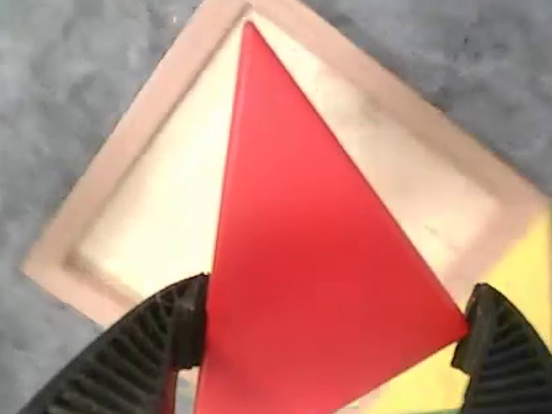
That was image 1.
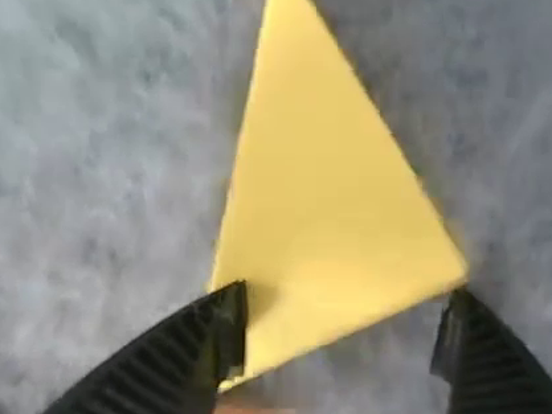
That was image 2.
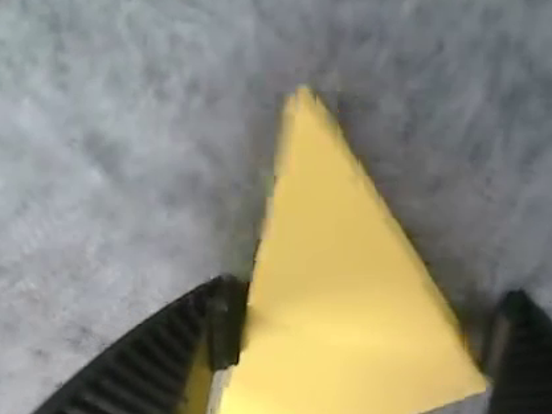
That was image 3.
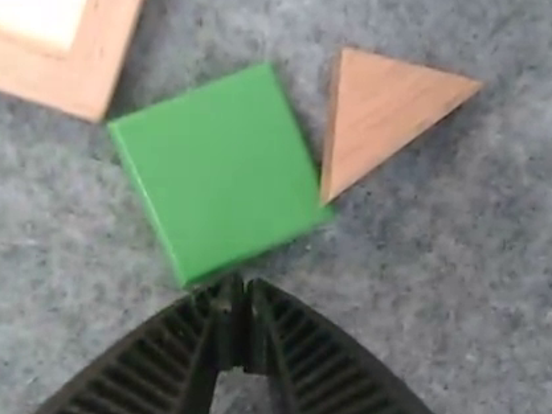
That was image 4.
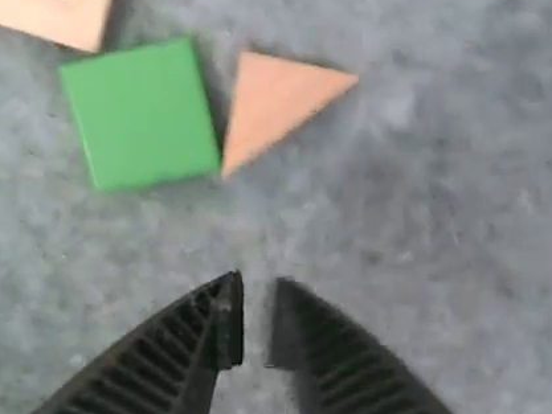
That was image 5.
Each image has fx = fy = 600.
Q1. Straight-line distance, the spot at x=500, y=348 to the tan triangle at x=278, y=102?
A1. 11 centimeters

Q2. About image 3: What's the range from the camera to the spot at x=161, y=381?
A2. 9 centimeters

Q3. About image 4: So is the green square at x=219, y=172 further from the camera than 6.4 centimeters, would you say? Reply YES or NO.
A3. YES

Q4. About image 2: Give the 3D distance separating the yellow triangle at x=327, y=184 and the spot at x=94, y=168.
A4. 5 centimeters

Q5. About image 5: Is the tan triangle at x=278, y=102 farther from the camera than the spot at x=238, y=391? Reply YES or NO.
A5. NO

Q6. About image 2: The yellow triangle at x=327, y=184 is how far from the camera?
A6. 11 centimeters

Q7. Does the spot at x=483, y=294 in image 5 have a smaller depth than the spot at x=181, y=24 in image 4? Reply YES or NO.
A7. NO

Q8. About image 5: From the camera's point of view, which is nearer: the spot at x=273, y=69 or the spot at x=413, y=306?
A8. the spot at x=273, y=69

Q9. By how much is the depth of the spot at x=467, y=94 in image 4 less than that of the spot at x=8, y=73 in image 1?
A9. 6 centimeters

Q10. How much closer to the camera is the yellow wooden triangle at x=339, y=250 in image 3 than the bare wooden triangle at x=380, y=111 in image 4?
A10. 2 centimeters

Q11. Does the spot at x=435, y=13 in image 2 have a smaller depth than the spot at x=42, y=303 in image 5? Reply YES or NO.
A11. YES

